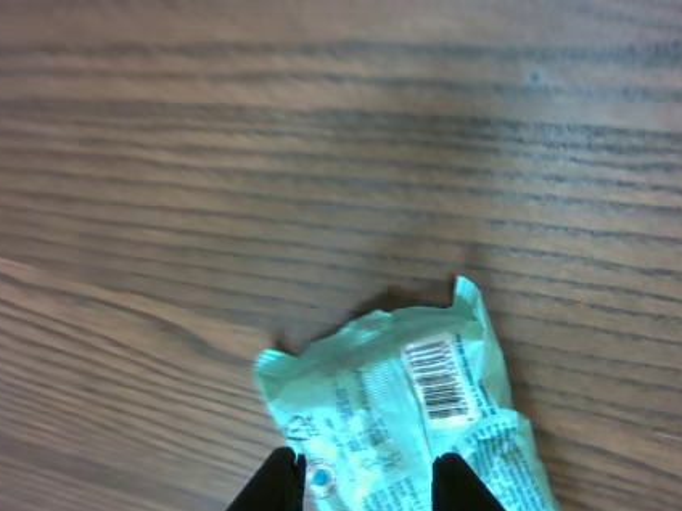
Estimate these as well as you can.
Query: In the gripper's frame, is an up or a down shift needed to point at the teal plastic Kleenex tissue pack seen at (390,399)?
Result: Down.
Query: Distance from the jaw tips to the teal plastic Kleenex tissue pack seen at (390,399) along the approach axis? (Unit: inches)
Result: 2.5 inches.
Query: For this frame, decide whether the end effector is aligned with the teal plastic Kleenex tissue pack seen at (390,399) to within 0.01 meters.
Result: No.
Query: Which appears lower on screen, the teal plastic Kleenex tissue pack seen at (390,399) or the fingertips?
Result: The fingertips.
